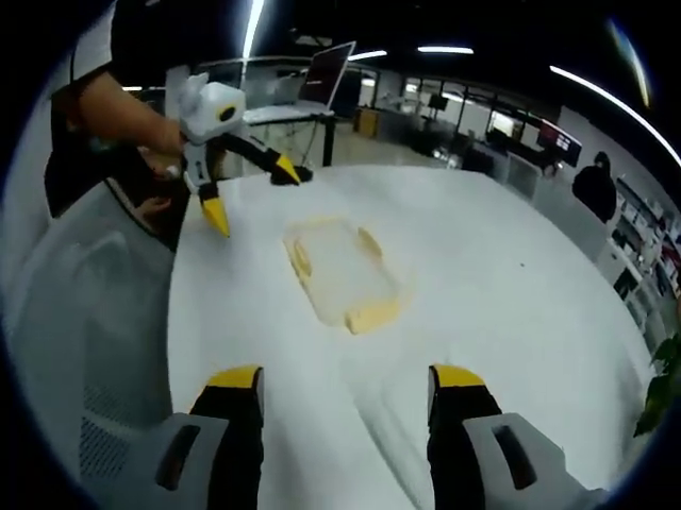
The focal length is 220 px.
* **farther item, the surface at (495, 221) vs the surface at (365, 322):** The surface at (495, 221).
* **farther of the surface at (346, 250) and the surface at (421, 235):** The surface at (421, 235).
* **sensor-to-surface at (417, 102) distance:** 378 cm.
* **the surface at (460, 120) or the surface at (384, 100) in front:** The surface at (460, 120).
